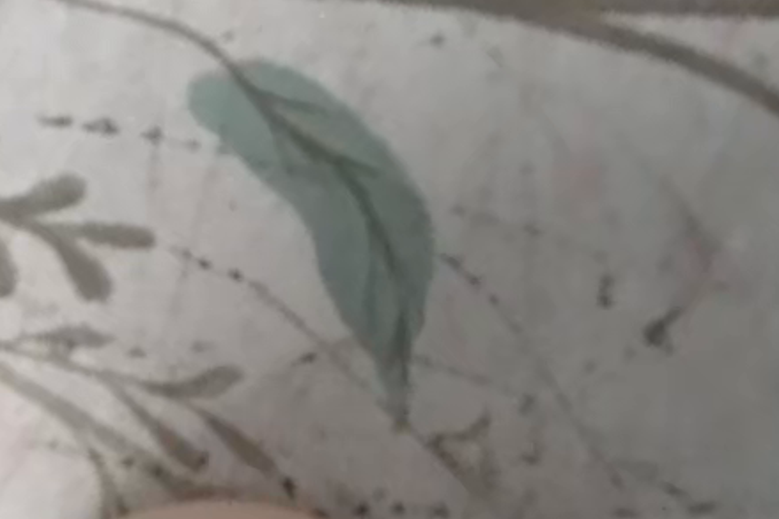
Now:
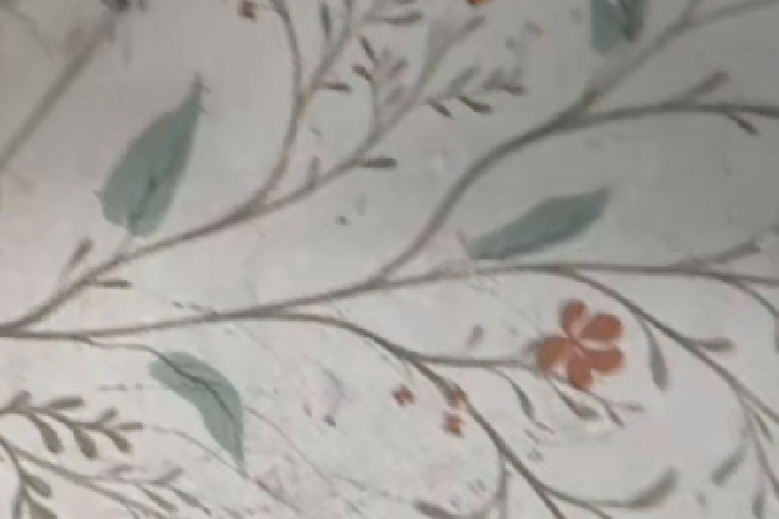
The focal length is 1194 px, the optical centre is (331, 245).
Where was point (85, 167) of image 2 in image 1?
out of view
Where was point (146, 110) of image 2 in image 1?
out of view
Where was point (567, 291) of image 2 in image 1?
out of view
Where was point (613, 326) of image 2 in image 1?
out of view
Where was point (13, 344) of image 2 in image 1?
out of view
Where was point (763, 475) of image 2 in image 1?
out of view
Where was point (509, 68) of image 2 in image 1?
out of view
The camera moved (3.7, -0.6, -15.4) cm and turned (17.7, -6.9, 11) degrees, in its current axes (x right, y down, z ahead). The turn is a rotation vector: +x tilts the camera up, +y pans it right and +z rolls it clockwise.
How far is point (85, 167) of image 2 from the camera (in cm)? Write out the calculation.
In image 1: out of view, so can't triangulate
Depth ≈ 24.5 cm
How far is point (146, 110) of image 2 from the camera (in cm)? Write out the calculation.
In image 1: out of view, so can't triangulate
Depth ≈ 24.3 cm
